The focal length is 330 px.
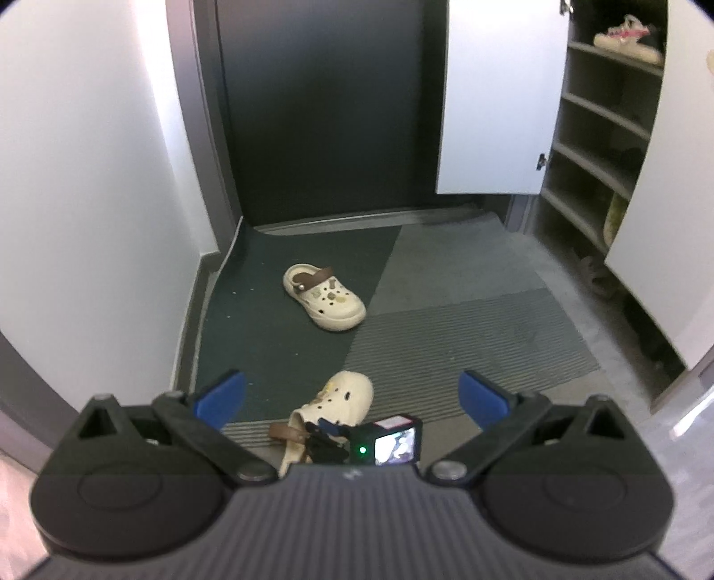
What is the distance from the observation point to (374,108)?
86.7cm

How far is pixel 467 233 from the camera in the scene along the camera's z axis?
1.049 meters

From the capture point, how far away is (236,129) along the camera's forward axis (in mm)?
849

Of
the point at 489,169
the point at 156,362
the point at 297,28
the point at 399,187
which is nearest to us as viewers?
the point at 156,362

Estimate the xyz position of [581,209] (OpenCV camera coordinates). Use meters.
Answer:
(0.707, -0.268, 0.836)

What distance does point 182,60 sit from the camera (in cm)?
55.5

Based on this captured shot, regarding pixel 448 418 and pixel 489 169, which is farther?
pixel 489 169

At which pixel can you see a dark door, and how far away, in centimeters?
(318, 107), 84.7 centimeters

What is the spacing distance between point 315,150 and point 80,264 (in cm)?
76.0

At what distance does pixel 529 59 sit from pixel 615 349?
0.822 m

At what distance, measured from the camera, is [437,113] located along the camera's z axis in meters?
0.894

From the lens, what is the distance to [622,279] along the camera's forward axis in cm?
63.3

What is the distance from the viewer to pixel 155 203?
24.64 inches

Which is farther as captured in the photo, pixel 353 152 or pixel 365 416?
pixel 353 152

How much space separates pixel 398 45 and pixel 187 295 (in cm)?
89.7

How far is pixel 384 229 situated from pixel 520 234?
0.481 metres

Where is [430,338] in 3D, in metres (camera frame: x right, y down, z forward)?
(0.173, 0.099, 0.751)

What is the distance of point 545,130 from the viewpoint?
2.545 feet

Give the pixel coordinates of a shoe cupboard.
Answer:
(598, 147)

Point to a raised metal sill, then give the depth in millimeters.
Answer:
[375,219], 1109 millimeters
